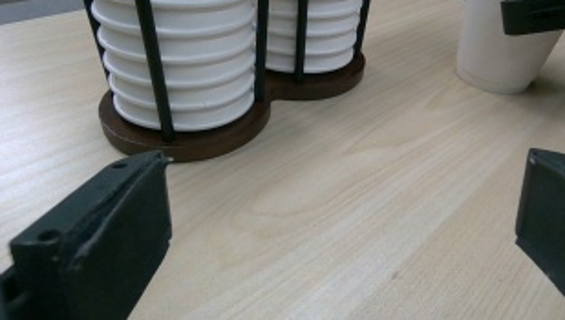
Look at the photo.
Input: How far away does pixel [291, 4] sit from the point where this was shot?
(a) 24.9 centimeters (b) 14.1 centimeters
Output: (a)
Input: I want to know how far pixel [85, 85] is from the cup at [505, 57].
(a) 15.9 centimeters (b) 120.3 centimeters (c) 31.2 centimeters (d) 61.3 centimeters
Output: (c)
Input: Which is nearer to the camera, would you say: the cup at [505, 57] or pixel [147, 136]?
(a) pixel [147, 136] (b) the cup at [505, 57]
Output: (a)
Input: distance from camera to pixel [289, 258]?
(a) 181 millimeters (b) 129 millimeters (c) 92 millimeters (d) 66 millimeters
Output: (a)
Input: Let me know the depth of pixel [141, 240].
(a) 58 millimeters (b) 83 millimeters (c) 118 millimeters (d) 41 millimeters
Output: (b)
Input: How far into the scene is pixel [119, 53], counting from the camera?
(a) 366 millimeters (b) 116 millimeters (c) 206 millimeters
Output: (c)
